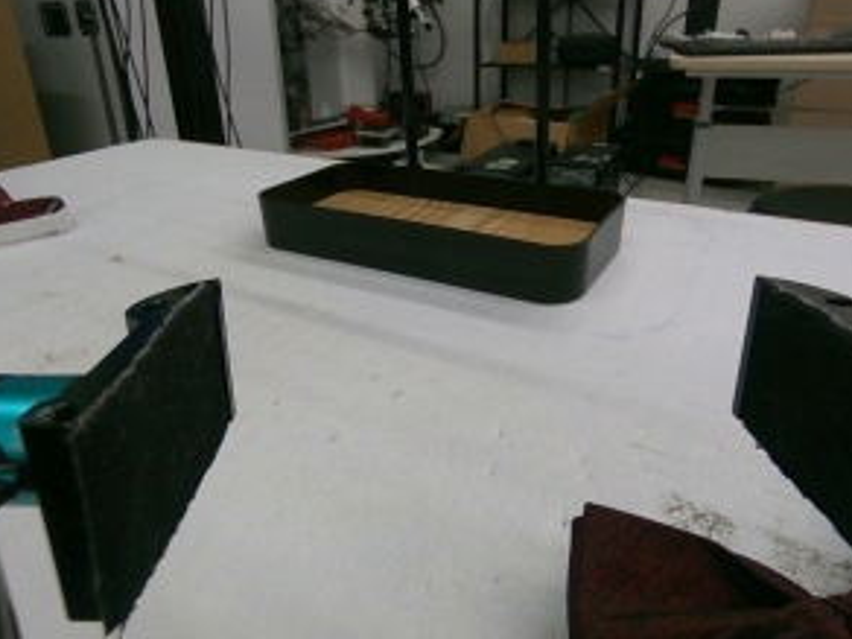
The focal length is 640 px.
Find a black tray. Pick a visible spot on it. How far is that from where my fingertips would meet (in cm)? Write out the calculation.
Where the fingertips would meet: at (467, 324), depth ~ 11.2 cm
Black tray: at (544, 269), depth ~ 29.2 cm
Forward = object depth - fingertip depth = 29.2 - 11.2 = 18.0 cm
Right of the fingertips ~ 5.0 cm
Down from the fingertips ~ -1.5 cm
Straight-line distance = sqrt(forward**2 + right**2 + down**2) = sqrt(18.0**2 + 5.0**2 + (-1.5)**2) = 18.7 cm
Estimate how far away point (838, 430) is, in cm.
8.0
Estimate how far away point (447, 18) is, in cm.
320.5
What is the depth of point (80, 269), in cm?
35.7
